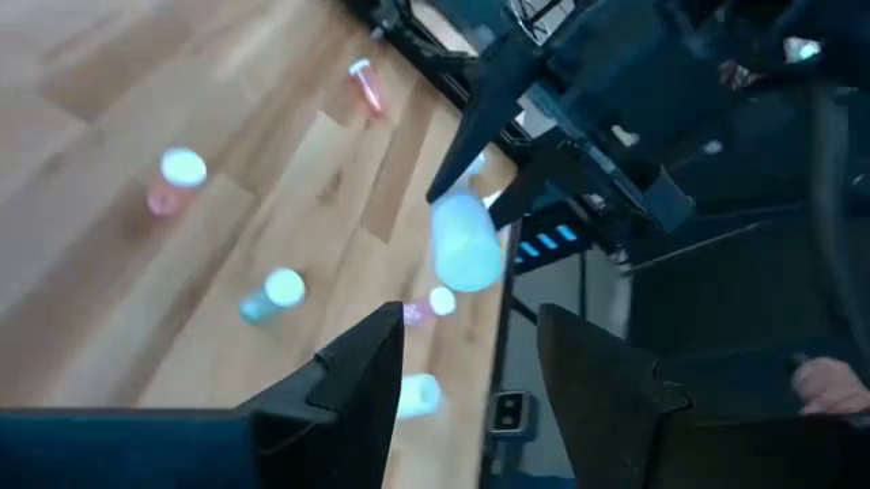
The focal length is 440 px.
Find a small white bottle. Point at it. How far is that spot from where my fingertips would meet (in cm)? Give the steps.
Where the fingertips would meet: pixel (478, 325), depth: about 11.0 cm
Small white bottle: pixel (279, 294), depth: about 31.0 cm
Ahead = object depth - fingertip depth = 31.0 - 11.0 = 20.0 cm
Right of the fingertips: about -12.2 cm
Down from the fingertips: about 1.3 cm
Distance = sqrt(ahead^2 + right^2 + down^2) = sqrt(20.0^2 + (-12.2)^2 + 1.3^2) = 23.5 cm
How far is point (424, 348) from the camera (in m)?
0.462
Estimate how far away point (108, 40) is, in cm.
34.9
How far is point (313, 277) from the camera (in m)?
0.402
